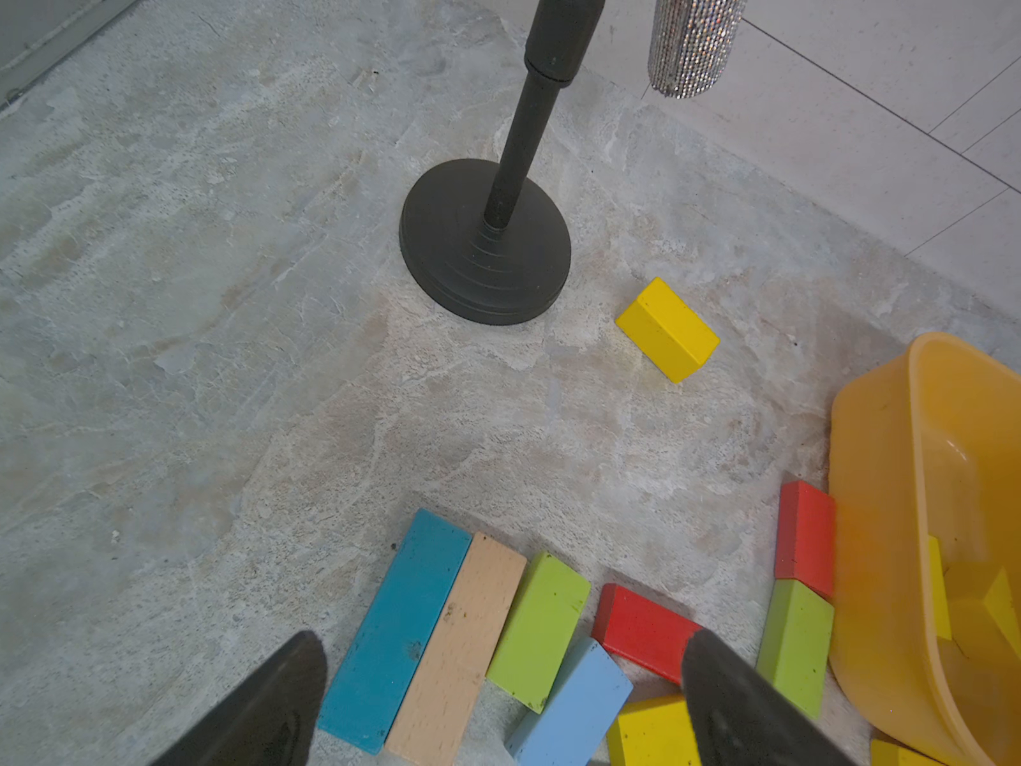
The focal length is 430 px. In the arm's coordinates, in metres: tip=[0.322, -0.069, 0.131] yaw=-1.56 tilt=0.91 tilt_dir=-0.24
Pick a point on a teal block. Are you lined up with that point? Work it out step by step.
Teal block: at (376, 671)
Where the gripper would land if it went straight down: (436, 619)
Gap right in the picture ≈ -0.022 m
Gap up in the picture ≈ -0.017 m
Picture right, in the arm's axes = (cos(yaw), sin(yaw)) = (cos(-1.56), sin(-1.56)) = (0.011, -1.000)
Picture up, in the arm's axes = (-sin(yaw), cos(yaw)) = (1.000, 0.011)
Move = gap right × picture right + gap up × picture up = -0.022 × (0.011, -1.000) + (-0.017) × (1.000, 0.011) = (-0.017, 0.022) m
New position = tip + move = (0.322, -0.069) + (-0.017, 0.022) = (0.305, -0.047) m
Length of the move = √((-0.017)² + 0.022²) = 0.028 m
Lined up (within 0.02 m)? 0.028 ≥ 0.02, so no
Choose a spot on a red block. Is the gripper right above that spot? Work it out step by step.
Red block: at (640, 631)
Where the gripper would land if it went straight down: (436, 619)
Gap right in the picture ≈ 0.100 m
Gap up in the picture ≈ -0.007 m
Picture right, in the arm's axes = (cos(yaw), sin(yaw)) = (cos(-1.56), sin(-1.56)) = (0.011, -1.000)
Picture up, in the arm's axes = (-sin(yaw), cos(yaw)) = (1.000, 0.011)
Move = gap right × picture right + gap up × picture up = 0.100 × (0.011, -1.000) + (-0.007) × (1.000, 0.011) = (-0.006, -0.100) m
New position = tip + move = (0.322, -0.069) + (-0.006, -0.100) = (0.316, -0.169) m
Length of the move = √((-0.006)² + (-0.100)²) = 0.100 m
Lined up (within 0.02 m)? 0.100 ≥ 0.02, so no
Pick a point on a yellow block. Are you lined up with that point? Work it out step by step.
Yellow block: at (661, 323)
Where the gripper would land if it went straight down: (436, 619)
Gap right in the picture ≈ 0.127 m
Gap up in the picture ≈ 0.152 m
Picture right, in the arm's axes = (cos(yaw), sin(yaw)) = (cos(-1.56), sin(-1.56)) = (0.011, -1.000)
Picture up, in the arm's axes = (-sin(yaw), cos(yaw)) = (1.000, 0.011)
Move = gap right × picture right + gap up × picture up = 0.127 × (0.011, -1.000) + 0.152 × (1.000, 0.011) = (0.153, -0.125) m
New position = tip + move = (0.322, -0.069) + (0.153, -0.125) = (0.475, -0.194) m
Length of the move = √(0.153² + (-0.125)²) = 0.198 m
Lined up (within 0.02 m)? 0.198 ≥ 0.02, so no
